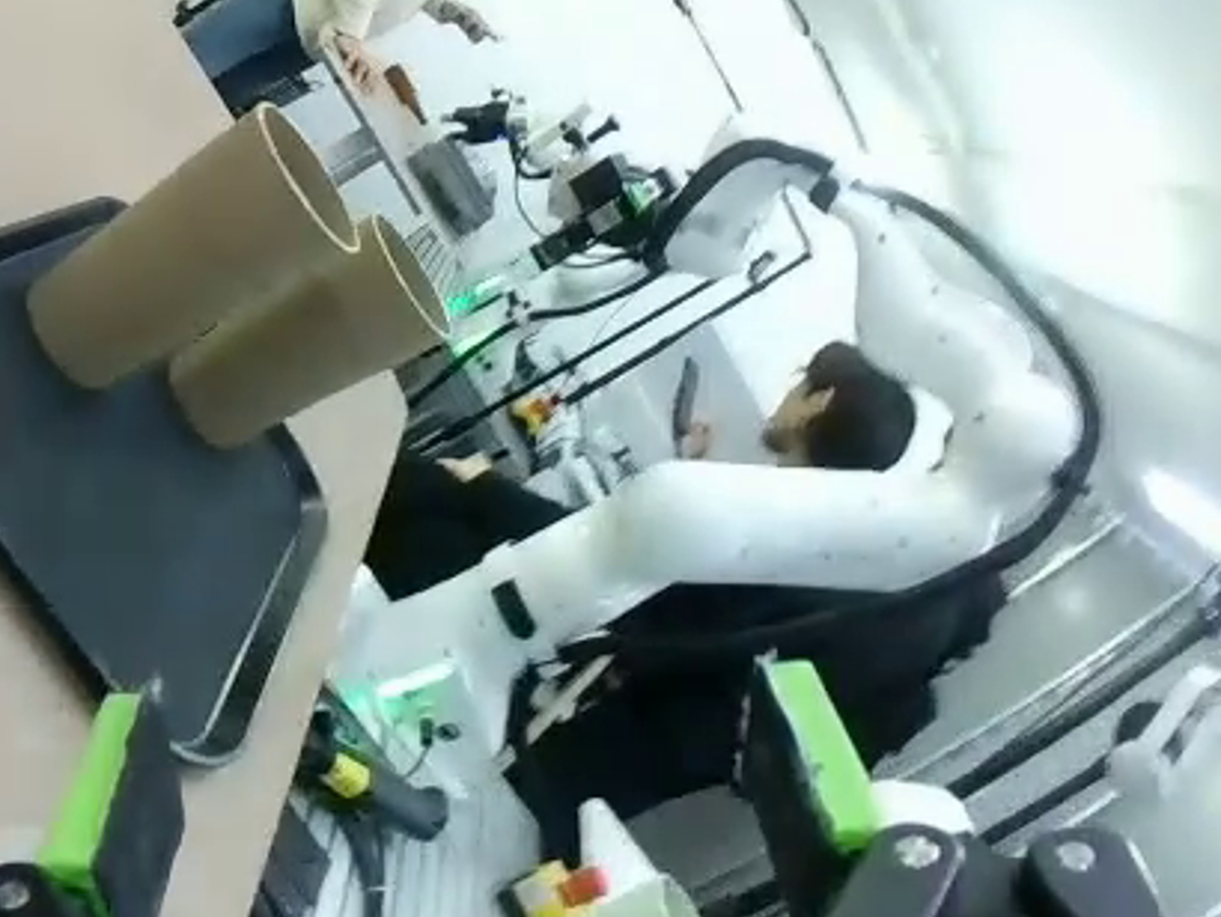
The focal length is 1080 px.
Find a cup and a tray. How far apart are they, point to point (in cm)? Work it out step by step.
Cup: pixel (242, 218), depth ≈ 48.1 cm
Tray: pixel (156, 546), depth ≈ 51.6 cm
Gap in the image plane ≈ 16.8 cm
Depth gap = 51.6 - 48.1 = 3.5 cm
Straight-line distance = √(gap in the image plane² + depth gap²) = √(16.8² + 3.5²) = 17.2 cm
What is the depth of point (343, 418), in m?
0.92
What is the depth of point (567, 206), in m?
1.05
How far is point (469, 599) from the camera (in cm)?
99.8
